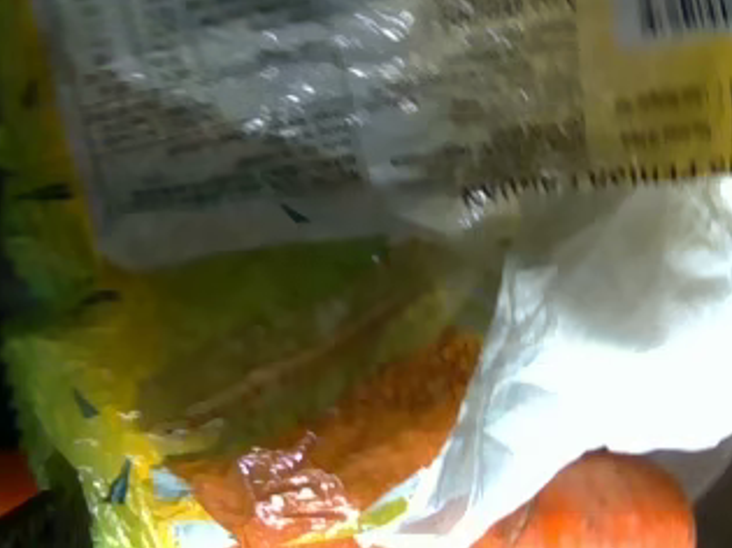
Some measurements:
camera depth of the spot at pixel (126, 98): 9.2 centimeters
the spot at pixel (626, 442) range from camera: 12.3 centimeters
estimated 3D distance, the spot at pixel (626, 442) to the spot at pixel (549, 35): 6.8 centimeters
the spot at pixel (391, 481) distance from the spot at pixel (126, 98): 5.9 centimeters
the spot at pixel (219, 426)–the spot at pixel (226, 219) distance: 2.6 centimeters
